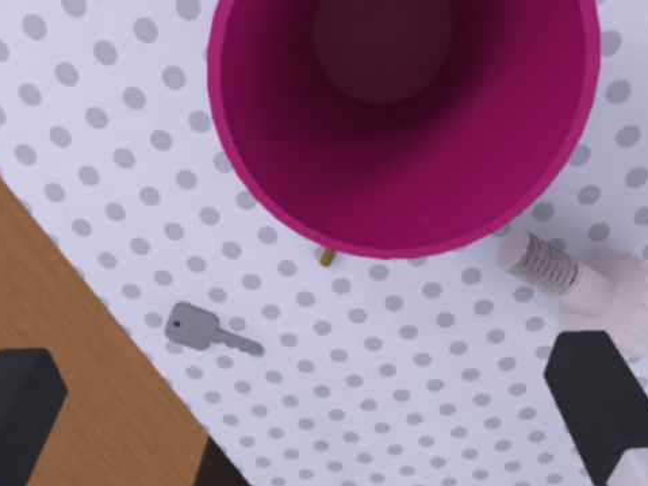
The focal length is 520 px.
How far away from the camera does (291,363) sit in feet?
0.95

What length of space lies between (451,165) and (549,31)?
0.05 metres

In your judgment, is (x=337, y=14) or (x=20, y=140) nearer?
(x=337, y=14)

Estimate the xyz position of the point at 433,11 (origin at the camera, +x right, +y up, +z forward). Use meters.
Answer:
(0.041, 0.087, 0.194)

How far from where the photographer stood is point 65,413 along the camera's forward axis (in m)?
1.49

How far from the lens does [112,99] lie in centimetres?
22.2

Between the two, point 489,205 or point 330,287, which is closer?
point 489,205

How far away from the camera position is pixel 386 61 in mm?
204

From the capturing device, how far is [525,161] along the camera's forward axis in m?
0.13

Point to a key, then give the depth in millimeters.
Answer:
(203, 330), 277 millimeters

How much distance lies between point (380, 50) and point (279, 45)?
60 millimetres

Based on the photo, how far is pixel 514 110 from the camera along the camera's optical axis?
0.14m

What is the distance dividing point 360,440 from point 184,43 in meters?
0.24

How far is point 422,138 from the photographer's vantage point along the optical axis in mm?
177

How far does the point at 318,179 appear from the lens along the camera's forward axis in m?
0.15

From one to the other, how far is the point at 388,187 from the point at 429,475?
241 mm

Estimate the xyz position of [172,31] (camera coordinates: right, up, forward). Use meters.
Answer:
(-0.061, 0.084, 0.207)

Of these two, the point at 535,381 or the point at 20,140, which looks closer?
the point at 20,140

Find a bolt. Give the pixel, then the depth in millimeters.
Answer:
(598, 298), 217 millimeters

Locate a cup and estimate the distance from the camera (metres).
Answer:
[401, 102], 0.209 metres
